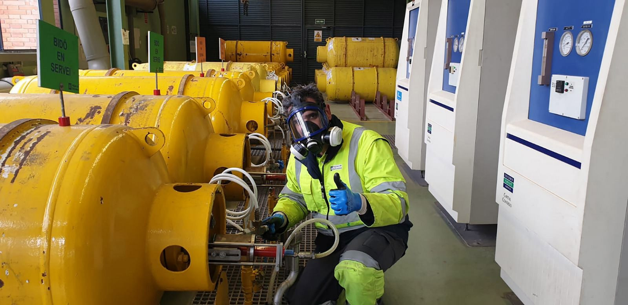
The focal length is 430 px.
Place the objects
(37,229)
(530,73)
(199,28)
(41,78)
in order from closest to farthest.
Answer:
(37,229) < (41,78) < (530,73) < (199,28)

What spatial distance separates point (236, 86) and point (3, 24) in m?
4.26

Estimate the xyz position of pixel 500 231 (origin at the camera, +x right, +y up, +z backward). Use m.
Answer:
(1.17, -0.49, -2.69)

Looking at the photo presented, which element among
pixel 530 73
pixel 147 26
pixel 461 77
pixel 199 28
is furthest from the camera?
pixel 199 28

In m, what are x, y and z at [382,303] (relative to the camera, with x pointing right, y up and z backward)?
(0.42, -0.92, -2.63)

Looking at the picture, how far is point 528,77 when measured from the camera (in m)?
2.51

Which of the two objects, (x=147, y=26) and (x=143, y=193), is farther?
(x=147, y=26)

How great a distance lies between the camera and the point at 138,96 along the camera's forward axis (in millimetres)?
2678

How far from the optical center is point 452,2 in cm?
384

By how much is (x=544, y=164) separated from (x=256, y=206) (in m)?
1.46

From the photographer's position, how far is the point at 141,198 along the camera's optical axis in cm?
166

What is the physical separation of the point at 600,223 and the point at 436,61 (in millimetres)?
2641

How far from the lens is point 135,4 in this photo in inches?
384

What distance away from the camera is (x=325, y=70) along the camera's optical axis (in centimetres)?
1245

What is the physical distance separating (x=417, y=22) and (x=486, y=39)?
2.25 meters

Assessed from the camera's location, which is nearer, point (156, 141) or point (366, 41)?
point (156, 141)

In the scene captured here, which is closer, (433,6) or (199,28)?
(433,6)

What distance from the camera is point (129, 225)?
155cm

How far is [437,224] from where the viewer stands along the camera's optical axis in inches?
152

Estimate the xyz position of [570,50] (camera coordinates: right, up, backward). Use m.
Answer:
(1.26, 0.50, -2.11)

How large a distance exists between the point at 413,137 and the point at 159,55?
3021 millimetres

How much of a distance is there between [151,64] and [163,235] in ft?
6.95

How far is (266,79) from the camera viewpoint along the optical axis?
807cm
